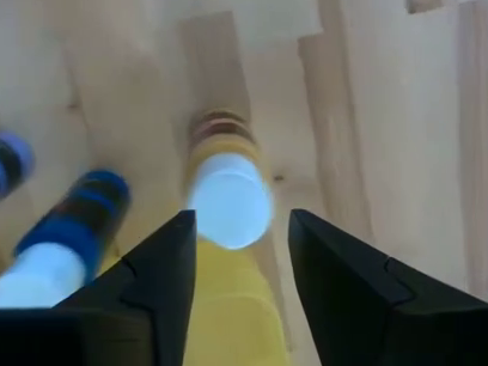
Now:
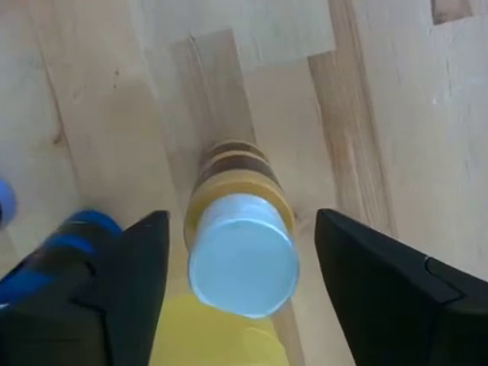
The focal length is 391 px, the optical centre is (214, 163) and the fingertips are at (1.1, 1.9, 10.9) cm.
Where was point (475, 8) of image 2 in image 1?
[444, 0]
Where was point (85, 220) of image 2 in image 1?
[100, 179]
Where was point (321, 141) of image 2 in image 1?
[306, 113]
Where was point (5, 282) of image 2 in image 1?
[42, 226]
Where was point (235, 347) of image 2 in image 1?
[224, 278]
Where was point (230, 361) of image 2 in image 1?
[220, 291]
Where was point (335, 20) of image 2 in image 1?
[322, 6]
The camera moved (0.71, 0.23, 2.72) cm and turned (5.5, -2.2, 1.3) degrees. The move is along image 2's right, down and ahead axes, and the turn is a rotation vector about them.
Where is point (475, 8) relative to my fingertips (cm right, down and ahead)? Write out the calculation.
In image 1: (444, 0)
Lens distortion: small
With the camera's turn undone = (444, 0) rotated by (-5.5, 2.2, -1.3) degrees = (453, 34)
Parallax in y = 34 - 8 = 26 px
Pixels from centre = 34 - 163 = -129 px
Depth = (focal length * move down - pixels from centre * move ahead) / parallax = (391 * 0.23 - (-129) * 2.72) / 26 = (89.93 - (-350.88)) / 26 = 440.81 / 26 = 17.0 cm
Right of the camera ≈ 11.5 cm
Down from the camera ≈ -6.8 cm
From the fingertips = (right, down, depth) - fingertips = (11.5, -6.8, 17.0) - (1.1, 1.9, 10.9) = (10.4, -8.7, 6.1) cm
Between the fingers? no
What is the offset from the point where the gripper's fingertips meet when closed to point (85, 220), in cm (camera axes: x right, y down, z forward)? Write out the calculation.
In image 1: (100, 179)
Lens distortion: small
With the camera's turn undone = (100, 179) rotated by (-5.5, 2.2, -1.3) degrees = (116, 219)
Parallax in x = 116 - 85 = 31 px
Pixels from centre = 116 - 214 = -98 px
Depth = (focal length * move right - pixels from centre * move ahead) / parallax = (391 * 0.71 - (-98) * 2.72) / 31 = (277.61 - (-266.56)) / 31 = 544.17 / 31 = 17.6 cm
Right of the camera = (x - centre x) * depth / focal length = (85 - 214) * 17.6 / 391 = -5.8 cm
Down from the camera = (y - centre y) * depth / focal length = (220 - 163) * 17.6 / 391 = 2.6 cm
From the fingertips = (right, down, depth) - fingertips = (-5.8, 2.6, 17.6) - (1.1, 1.9, 10.9) = (-6.9, 0.7, 6.7) cm
Between the fingers? no
